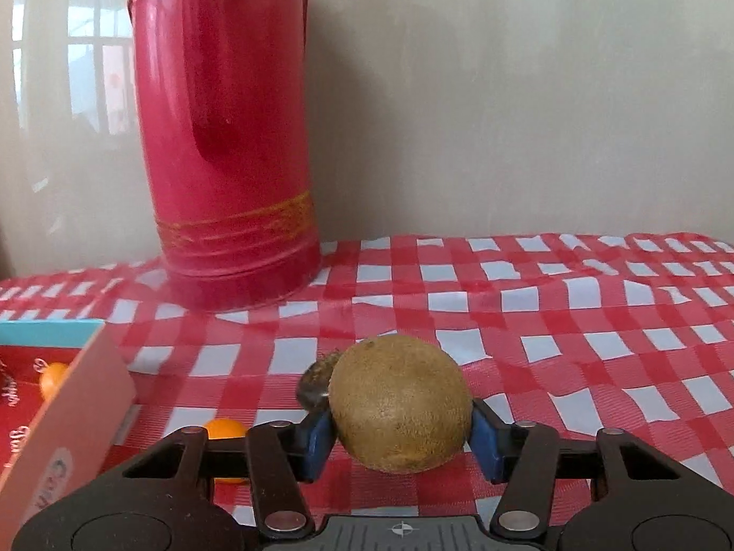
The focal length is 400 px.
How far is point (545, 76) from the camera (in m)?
0.356
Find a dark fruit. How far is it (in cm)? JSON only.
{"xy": [317, 384], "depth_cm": 20.1}
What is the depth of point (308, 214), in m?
0.324
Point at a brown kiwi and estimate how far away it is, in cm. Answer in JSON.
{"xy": [401, 404], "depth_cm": 11.5}
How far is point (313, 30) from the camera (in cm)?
31.9
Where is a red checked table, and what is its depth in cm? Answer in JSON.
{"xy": [588, 336], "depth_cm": 26.7}
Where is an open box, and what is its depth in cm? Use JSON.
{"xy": [78, 411], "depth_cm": 14.9}
